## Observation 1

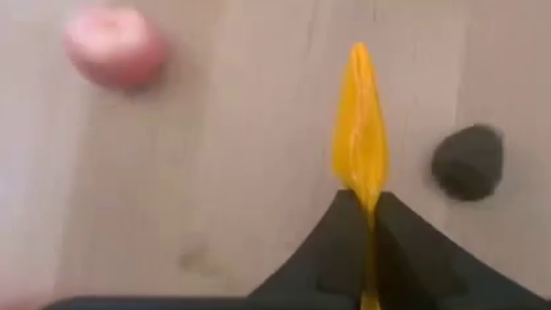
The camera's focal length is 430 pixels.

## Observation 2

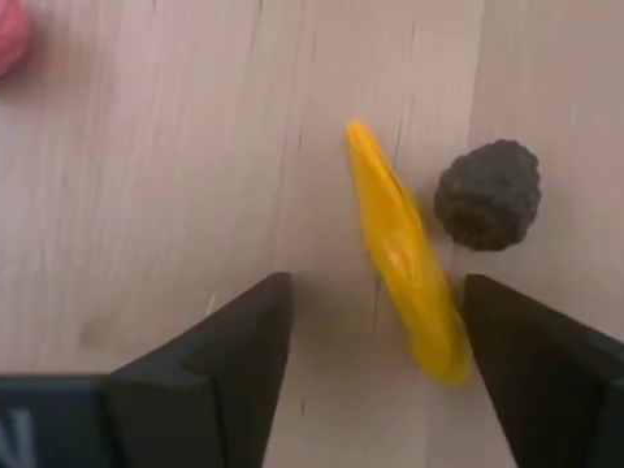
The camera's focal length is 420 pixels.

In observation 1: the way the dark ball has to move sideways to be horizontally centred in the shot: left.
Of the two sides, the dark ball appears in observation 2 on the right.
